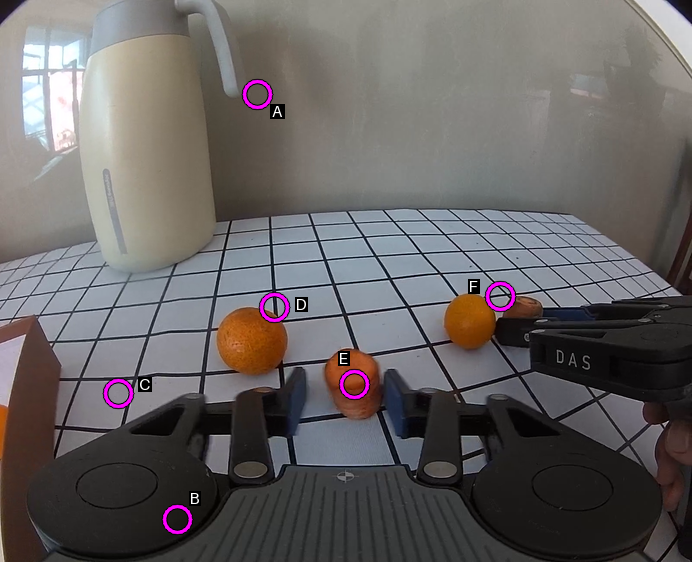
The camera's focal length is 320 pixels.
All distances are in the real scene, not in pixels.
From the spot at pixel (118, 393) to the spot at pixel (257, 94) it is 33.4 centimeters.
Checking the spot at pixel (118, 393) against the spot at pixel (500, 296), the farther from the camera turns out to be the spot at pixel (500, 296).
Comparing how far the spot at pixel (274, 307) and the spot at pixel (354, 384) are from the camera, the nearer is the spot at pixel (354, 384).
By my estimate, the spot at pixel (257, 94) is 31.1 centimeters from the camera.
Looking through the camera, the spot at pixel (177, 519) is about 4.2 centimeters away.
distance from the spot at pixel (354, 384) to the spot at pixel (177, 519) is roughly 10.1 centimeters
